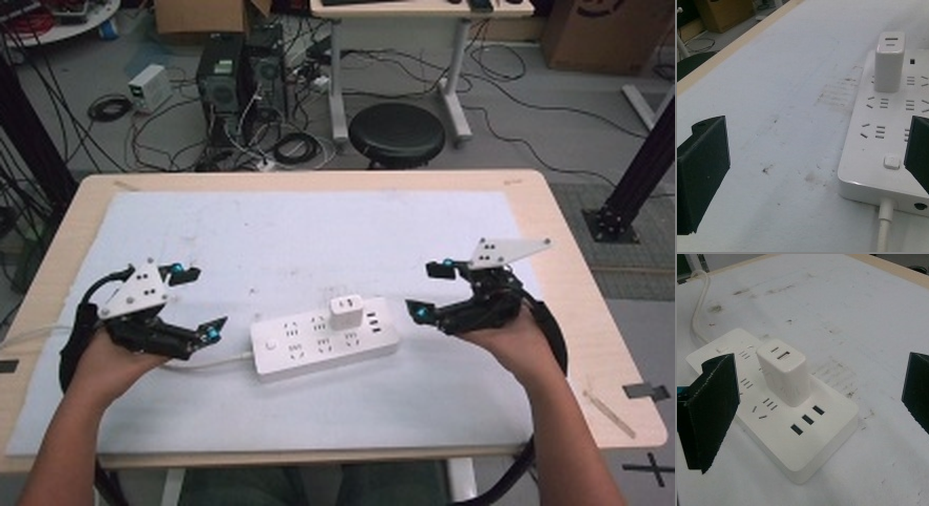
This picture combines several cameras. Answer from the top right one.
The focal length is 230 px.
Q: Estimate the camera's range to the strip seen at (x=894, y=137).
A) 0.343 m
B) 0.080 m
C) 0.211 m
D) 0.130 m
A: C)
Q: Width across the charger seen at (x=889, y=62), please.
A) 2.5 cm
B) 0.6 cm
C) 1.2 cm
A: A)
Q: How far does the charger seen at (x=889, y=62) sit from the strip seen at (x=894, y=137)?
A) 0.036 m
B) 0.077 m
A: B)
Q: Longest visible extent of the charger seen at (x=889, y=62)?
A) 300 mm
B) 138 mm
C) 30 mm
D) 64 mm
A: D)
